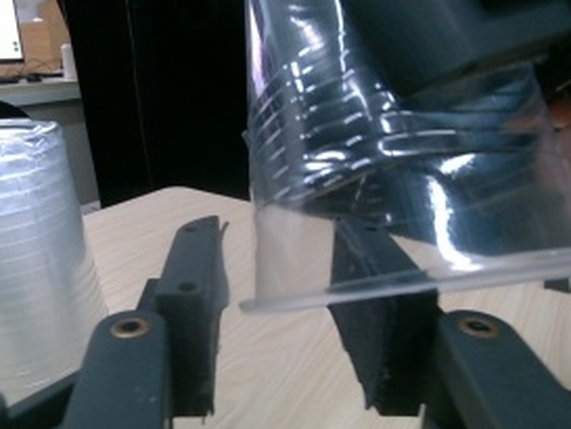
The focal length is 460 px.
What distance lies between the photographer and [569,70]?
0.461 feet

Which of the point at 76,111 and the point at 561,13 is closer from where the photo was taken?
the point at 561,13

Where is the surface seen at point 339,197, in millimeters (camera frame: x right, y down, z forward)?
(9, -3, 84)

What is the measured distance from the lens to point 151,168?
1.403m

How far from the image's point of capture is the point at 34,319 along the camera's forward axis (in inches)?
5.43

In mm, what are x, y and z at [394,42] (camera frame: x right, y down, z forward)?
(17, -28, 77)

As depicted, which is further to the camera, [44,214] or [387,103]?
[44,214]

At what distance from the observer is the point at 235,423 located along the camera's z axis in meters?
0.265

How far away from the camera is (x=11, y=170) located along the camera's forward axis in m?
0.128

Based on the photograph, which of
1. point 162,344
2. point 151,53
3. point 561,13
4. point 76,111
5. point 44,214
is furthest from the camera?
point 76,111

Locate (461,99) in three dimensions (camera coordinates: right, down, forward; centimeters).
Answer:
(2.9, -1.9, 7.9)

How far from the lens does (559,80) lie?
0.471ft

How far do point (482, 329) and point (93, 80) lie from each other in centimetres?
150.7

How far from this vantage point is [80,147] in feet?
5.935

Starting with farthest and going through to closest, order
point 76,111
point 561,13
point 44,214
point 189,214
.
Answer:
point 76,111, point 189,214, point 44,214, point 561,13

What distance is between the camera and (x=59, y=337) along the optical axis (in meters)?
0.145

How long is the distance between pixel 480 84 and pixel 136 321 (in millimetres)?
70

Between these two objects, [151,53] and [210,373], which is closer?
[210,373]

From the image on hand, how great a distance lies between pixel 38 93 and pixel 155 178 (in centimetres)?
62.4

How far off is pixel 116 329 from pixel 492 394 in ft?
0.185

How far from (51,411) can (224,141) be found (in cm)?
124.2

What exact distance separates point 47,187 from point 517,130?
0.129m

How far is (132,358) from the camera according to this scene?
64 millimetres
